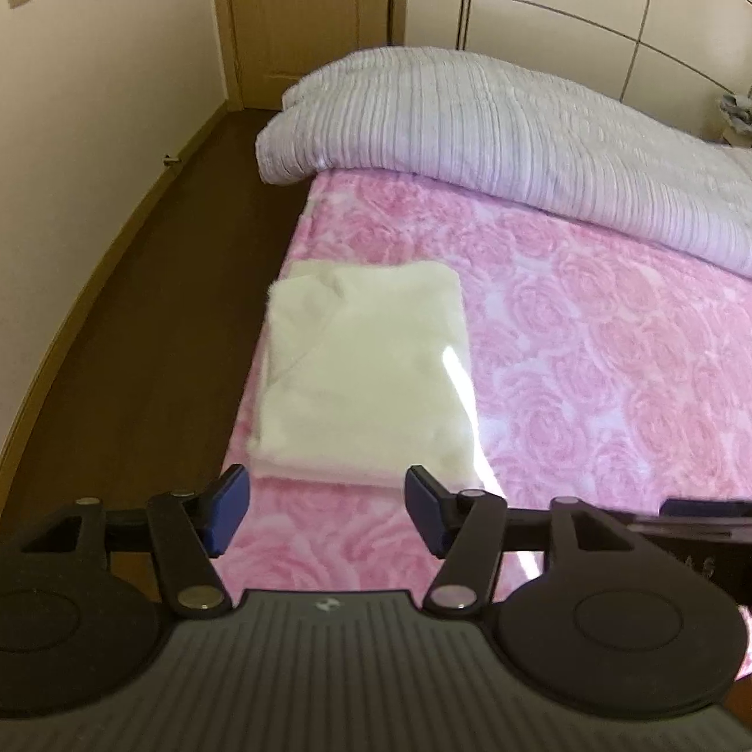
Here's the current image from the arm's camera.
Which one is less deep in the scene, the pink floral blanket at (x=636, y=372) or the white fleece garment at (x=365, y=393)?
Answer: the white fleece garment
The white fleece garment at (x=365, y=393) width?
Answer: 8.9 in
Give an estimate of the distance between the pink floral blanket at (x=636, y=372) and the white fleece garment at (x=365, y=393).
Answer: 17.2 in
